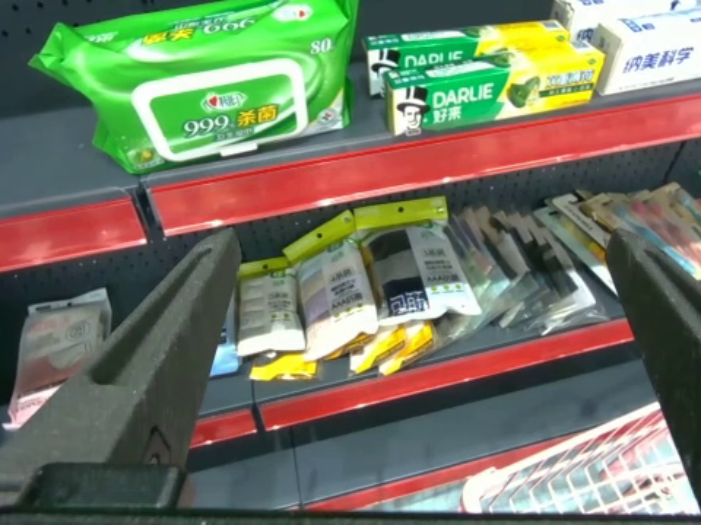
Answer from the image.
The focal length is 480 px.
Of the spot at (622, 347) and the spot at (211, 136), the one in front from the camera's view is the spot at (211, 136).
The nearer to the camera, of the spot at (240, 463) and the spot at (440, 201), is the spot at (440, 201).
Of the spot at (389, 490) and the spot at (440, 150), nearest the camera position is the spot at (440, 150).
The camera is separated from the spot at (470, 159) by 0.401 m.
